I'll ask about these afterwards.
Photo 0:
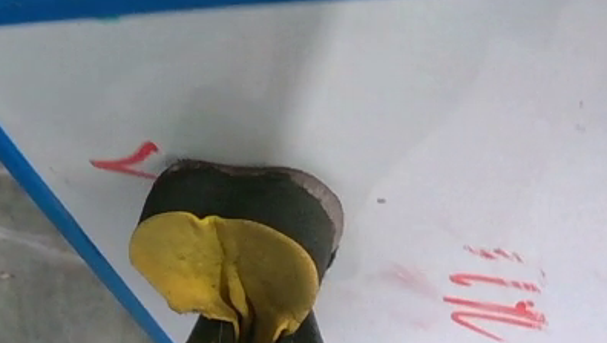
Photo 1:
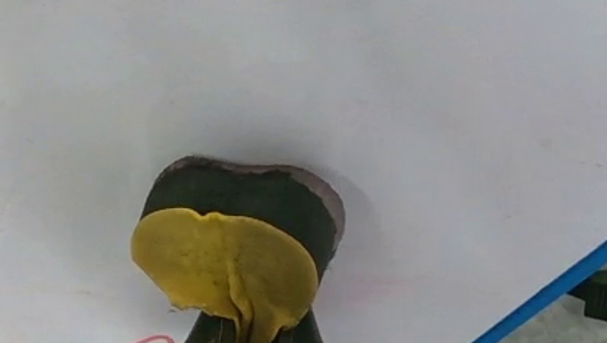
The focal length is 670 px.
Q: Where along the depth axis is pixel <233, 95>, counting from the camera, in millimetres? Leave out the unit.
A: 120
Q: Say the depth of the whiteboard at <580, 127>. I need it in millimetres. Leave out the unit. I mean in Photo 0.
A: 108
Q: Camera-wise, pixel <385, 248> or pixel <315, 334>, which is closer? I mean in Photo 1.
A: pixel <315, 334>
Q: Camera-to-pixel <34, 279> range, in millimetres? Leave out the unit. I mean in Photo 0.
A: 186
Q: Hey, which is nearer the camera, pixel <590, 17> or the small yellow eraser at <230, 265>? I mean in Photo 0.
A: pixel <590, 17>
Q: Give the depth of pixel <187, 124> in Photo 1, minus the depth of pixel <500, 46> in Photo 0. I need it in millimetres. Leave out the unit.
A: 22
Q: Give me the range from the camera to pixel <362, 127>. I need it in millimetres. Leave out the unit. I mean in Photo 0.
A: 116
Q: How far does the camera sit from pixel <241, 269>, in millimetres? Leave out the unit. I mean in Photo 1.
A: 109
